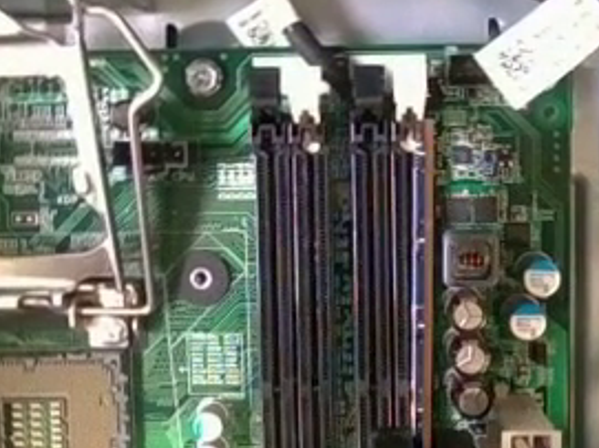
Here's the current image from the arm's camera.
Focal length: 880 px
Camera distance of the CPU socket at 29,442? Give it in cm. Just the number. 20.0
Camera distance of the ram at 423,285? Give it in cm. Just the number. 17.8
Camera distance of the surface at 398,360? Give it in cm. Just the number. 17.9
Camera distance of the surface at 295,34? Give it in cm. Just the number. 18.0
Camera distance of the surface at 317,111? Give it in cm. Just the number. 17.3
